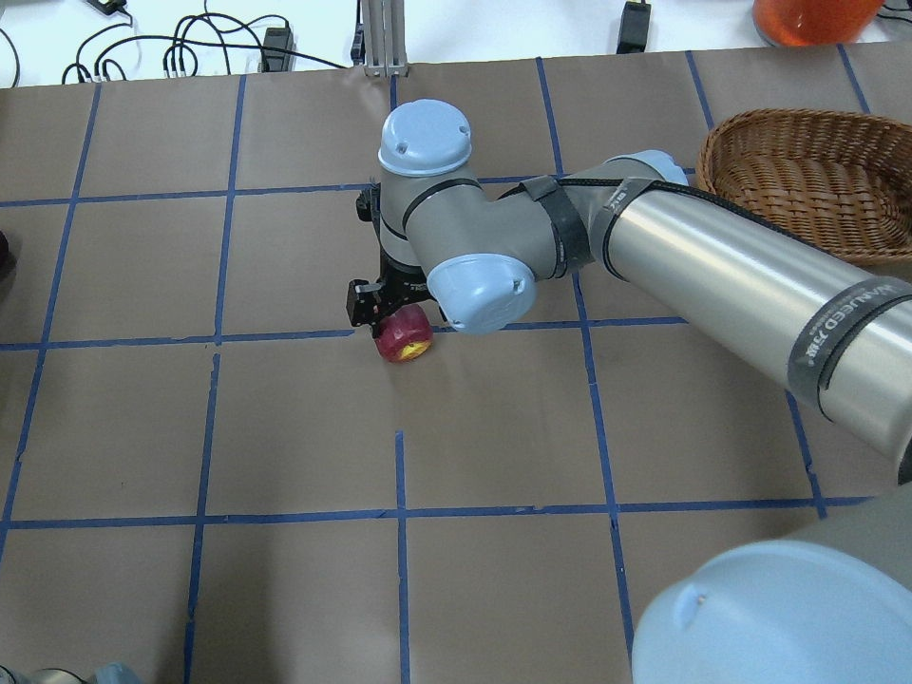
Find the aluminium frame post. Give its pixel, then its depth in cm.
(383, 21), 97.4 cm
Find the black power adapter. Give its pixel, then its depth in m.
(634, 29), 1.156 m
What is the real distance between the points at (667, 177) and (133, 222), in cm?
75.3
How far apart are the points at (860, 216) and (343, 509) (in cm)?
79.4
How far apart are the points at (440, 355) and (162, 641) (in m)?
0.468
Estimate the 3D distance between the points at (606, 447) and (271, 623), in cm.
44.3
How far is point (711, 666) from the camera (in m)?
0.204
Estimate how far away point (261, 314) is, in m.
0.907
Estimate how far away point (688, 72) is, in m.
1.039
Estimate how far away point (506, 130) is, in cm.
101.2
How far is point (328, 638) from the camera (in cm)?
73.4
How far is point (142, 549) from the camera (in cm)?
78.1
